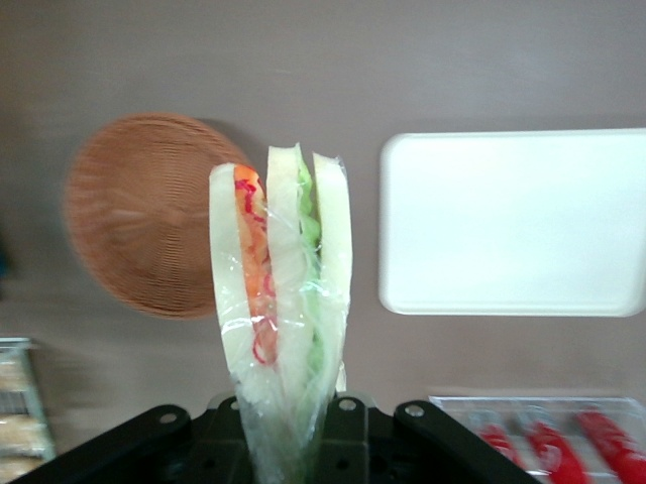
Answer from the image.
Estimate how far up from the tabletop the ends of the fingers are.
41.5 cm
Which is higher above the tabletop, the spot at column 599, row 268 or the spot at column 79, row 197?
the spot at column 79, row 197
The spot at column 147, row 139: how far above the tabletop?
2.2 cm
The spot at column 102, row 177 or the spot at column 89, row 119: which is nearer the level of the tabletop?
the spot at column 89, row 119
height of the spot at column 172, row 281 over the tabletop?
1.5 cm
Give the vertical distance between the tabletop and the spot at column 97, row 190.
2.7 cm
